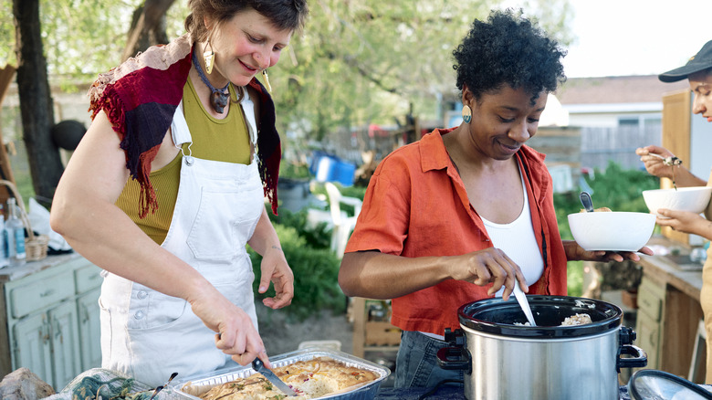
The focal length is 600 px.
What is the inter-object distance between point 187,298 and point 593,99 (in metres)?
27.1

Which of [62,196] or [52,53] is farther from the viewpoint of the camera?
[52,53]

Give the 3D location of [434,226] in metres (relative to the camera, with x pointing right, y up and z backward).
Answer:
(0.22, -0.07, -1.67)

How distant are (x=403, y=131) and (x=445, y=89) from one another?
302cm

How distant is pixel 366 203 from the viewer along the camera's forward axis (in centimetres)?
168

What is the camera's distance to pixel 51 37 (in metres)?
7.14

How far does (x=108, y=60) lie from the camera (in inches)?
287

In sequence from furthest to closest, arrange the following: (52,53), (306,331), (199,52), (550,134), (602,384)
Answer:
(550,134)
(52,53)
(306,331)
(199,52)
(602,384)

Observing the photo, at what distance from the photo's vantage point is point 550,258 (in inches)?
72.0

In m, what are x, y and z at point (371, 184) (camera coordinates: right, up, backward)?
(0.05, 0.05, -1.69)

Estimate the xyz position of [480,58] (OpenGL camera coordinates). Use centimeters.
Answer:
(35, 40, -169)

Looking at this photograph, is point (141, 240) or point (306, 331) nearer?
point (141, 240)

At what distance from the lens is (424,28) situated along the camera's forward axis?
9688mm

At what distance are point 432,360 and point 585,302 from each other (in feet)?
1.59

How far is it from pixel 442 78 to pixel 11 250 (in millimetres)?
9461

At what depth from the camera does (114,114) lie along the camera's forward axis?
138 centimetres

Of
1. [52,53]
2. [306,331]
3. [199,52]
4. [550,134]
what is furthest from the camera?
[550,134]

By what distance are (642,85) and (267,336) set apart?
24954 mm

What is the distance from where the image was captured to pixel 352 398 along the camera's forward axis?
133 centimetres

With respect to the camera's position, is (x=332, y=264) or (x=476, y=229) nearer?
(x=476, y=229)

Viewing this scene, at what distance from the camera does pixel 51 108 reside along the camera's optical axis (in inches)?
233

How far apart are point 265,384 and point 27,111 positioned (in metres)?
5.40

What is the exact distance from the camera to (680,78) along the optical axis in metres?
2.60
